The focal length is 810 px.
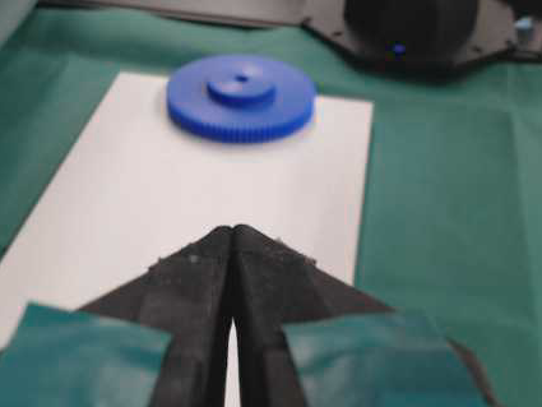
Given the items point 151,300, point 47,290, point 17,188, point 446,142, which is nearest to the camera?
point 151,300

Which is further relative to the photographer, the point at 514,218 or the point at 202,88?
the point at 202,88

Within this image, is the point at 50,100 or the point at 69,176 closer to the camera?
the point at 69,176

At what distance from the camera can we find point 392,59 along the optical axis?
2.435 feet

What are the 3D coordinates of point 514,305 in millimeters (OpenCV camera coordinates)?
(148, 62, 505)

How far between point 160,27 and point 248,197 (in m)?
0.28

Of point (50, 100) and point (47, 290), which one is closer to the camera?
point (47, 290)

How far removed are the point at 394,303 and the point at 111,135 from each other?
0.862ft

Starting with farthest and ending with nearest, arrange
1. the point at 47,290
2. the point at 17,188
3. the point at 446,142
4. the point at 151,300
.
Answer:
the point at 446,142, the point at 17,188, the point at 47,290, the point at 151,300

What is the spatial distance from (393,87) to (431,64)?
0.148 feet

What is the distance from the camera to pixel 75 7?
2.705 feet

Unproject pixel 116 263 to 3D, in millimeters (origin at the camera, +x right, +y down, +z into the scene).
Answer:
(-97, 38, 505)

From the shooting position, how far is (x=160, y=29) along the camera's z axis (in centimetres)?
77.3

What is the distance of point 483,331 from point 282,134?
23.2 cm

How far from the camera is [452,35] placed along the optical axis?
770 millimetres

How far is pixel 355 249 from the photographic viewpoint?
53.5 centimetres

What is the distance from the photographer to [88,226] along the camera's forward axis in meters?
0.54

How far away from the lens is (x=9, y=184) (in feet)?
1.87

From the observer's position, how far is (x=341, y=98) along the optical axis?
700mm

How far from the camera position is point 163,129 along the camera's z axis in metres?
0.64

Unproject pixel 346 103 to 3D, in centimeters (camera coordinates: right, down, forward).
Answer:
(6.3, -8.4, 69.4)

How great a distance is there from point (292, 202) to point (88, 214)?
14.2 centimetres

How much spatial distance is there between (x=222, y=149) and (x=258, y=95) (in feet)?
0.19
